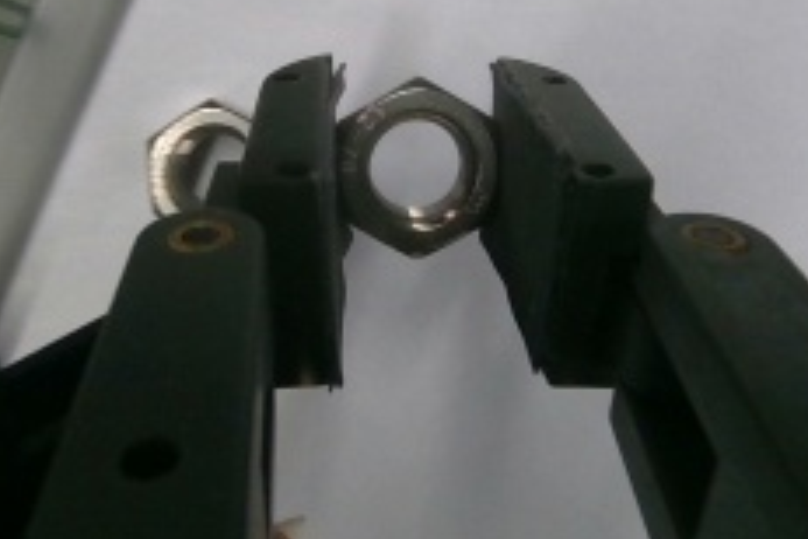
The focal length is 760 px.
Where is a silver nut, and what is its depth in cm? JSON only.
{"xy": [414, 229], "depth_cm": 10.1}
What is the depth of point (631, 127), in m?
0.13
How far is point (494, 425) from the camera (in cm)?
13.7
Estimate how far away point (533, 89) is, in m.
0.10
